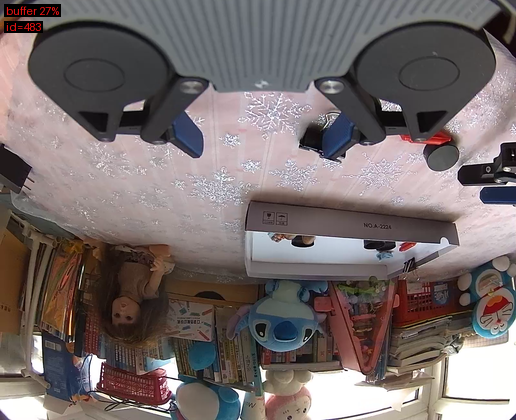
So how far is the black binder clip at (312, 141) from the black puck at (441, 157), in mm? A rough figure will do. 113 mm
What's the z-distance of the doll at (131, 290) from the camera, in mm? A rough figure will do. 444 mm
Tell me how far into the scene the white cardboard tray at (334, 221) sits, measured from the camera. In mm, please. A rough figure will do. 256 mm
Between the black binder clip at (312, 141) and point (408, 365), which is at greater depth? point (408, 365)
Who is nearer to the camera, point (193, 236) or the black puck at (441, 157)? the black puck at (441, 157)
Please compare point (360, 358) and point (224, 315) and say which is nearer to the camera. point (360, 358)
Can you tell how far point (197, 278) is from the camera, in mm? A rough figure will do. 551 mm
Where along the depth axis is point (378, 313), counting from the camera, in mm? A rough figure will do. 468 mm
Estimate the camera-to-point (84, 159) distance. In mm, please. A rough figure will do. 203 mm
